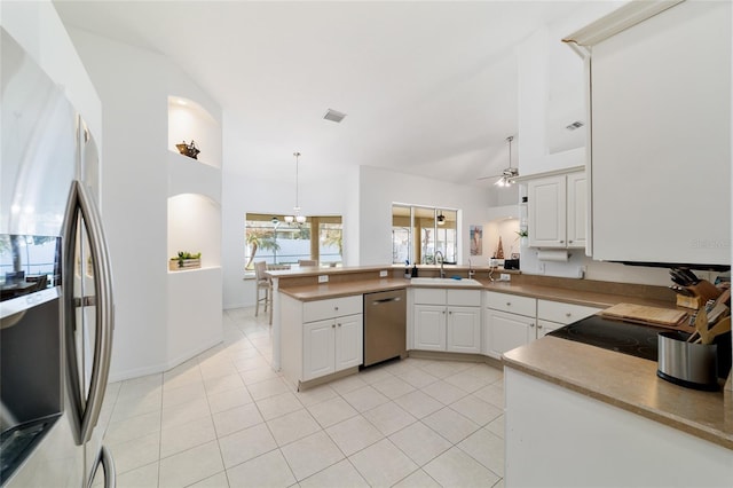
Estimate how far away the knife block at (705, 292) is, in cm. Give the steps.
Opposite edges: (686, 286), (724, 290)
True span ≈ 20.7 cm
Span in the image = sqrt((724 - 686)^2 + (290 - 286)^2) = 38 px
Focal length ≈ 280 px
Depth = focal length * true span / span in the image = 280 * 20.7 / 38 = 152.5 cm
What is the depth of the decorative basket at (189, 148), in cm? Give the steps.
Opposite edges: (177, 149), (199, 149)
True span ≈ 27.1 cm
Span in the image = 199 - 177 = 22 px
Depth = focal length * true span / span in the image = 280 * 27.1 / 22 = 344.9 cm
